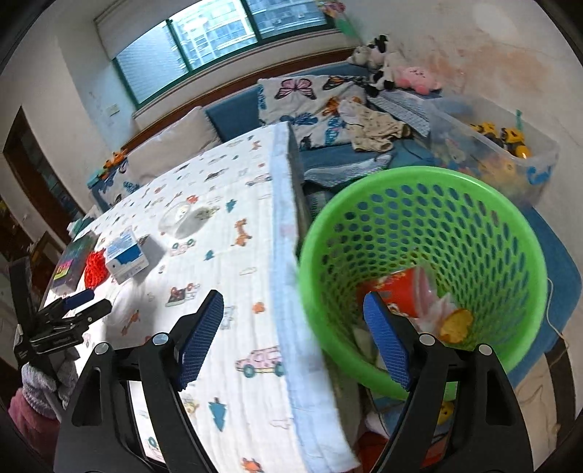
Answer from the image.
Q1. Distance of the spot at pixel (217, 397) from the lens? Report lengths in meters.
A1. 0.151 meters

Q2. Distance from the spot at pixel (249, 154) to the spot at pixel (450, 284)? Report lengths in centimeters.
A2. 47.7 centimeters

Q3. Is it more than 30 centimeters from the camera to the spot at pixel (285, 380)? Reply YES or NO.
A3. NO

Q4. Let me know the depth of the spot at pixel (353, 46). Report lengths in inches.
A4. 48.6 inches

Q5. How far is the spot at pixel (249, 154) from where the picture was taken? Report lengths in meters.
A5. 0.461 meters

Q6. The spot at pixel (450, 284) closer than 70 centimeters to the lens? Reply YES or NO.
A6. YES

